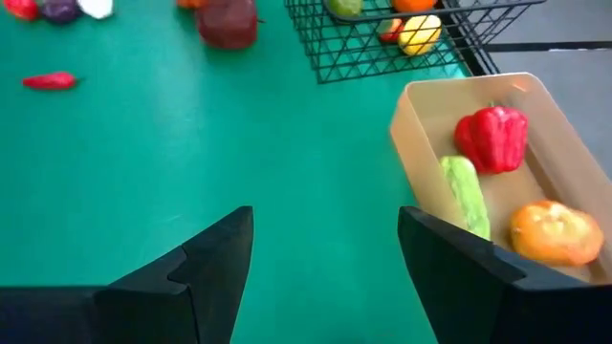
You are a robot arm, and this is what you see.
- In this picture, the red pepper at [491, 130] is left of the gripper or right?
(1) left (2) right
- (2)
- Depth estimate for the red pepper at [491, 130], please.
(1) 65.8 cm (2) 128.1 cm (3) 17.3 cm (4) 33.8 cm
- (4)
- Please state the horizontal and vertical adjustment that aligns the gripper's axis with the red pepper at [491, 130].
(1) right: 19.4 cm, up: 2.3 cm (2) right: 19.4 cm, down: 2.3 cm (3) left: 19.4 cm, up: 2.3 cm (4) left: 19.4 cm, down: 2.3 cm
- (2)
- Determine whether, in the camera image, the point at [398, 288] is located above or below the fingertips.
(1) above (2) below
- (2)
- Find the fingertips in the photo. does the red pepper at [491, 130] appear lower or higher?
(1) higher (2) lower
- (1)
